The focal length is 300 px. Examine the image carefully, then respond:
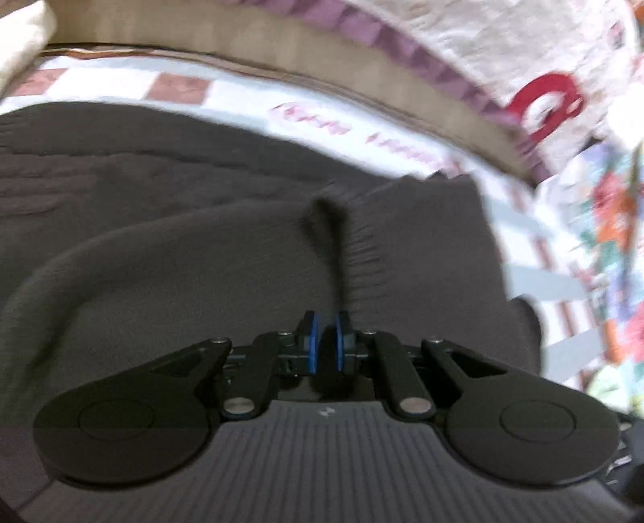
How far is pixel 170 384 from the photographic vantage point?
0.065 meters

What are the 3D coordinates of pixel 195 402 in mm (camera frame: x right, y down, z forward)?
(-31, 34, 60)

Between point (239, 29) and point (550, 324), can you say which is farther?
point (550, 324)

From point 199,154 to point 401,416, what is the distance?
224 millimetres

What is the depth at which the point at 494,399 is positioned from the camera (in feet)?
0.197

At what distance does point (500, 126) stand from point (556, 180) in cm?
28.2

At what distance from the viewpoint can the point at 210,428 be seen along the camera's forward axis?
5.5cm

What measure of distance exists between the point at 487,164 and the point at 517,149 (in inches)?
3.29

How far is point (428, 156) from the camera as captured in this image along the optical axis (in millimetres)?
425

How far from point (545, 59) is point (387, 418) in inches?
22.90

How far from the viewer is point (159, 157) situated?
0.193 meters

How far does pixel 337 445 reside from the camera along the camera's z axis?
0.169ft

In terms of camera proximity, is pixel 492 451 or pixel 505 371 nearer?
pixel 492 451

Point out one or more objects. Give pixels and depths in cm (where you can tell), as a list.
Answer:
- dark grey-brown knit garment (169, 225)
- tan board (241, 44): 27.9 cm
- patterned bed sheet (241, 97)

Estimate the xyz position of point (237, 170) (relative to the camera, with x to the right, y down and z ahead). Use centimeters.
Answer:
(-6.9, -7.1, 21.7)

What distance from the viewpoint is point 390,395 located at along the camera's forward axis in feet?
0.224

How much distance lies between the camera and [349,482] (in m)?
0.043

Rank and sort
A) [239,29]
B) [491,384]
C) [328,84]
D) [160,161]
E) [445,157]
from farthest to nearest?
[445,157], [328,84], [239,29], [160,161], [491,384]
